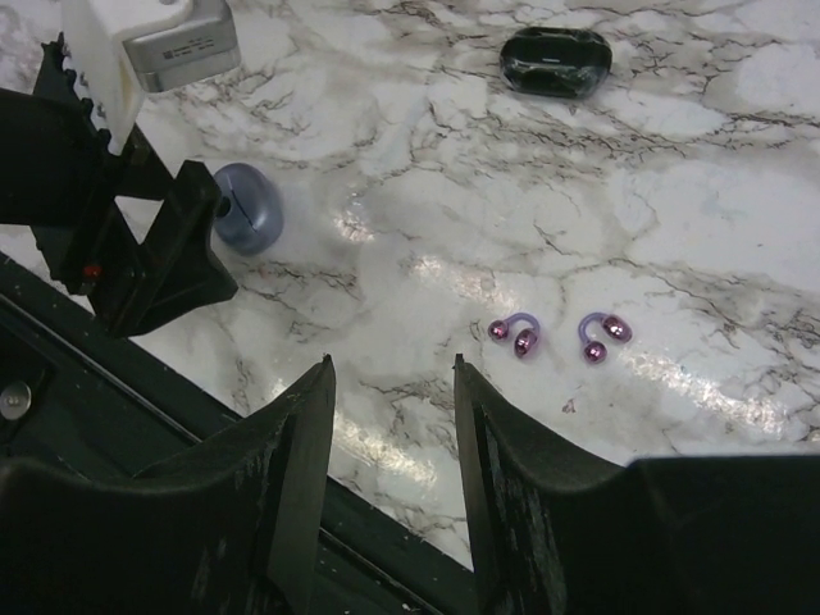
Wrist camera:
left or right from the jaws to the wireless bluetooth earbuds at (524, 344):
Right
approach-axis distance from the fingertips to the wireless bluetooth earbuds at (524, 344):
86 mm
